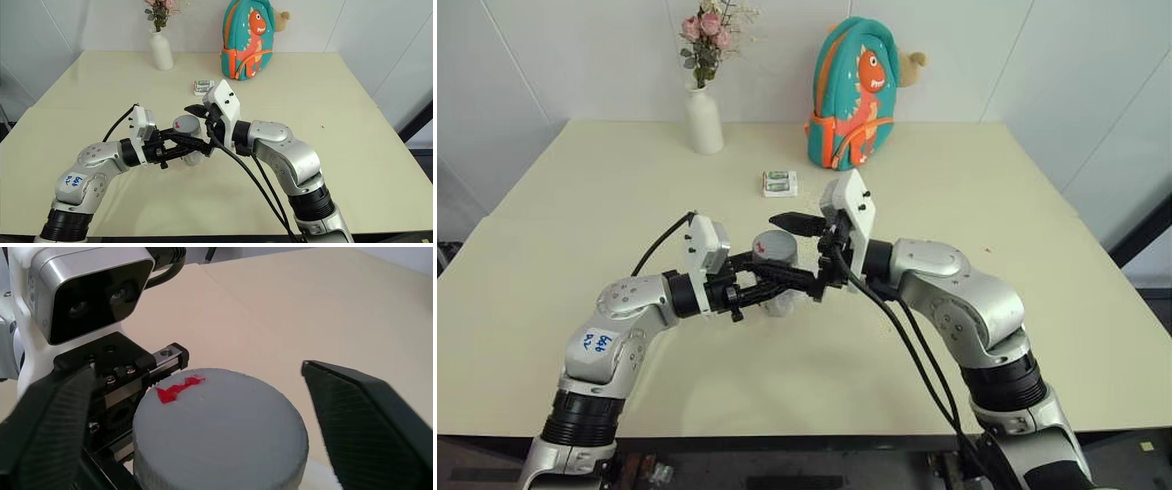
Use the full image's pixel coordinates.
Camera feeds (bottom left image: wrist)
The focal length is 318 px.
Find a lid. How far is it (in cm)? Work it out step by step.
Pixel: (219, 433)
Edges: (135, 444), (306, 444)
Size in pixels = 306 - 135 = 171 px
Real size ≈ 4.3 cm
Depth = focal length × real size / size in pixels = 318 × 4.3 / 171 = 8.0 cm
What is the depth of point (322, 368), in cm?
9.0
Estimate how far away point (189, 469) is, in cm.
7.2
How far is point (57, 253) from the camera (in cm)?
9.9
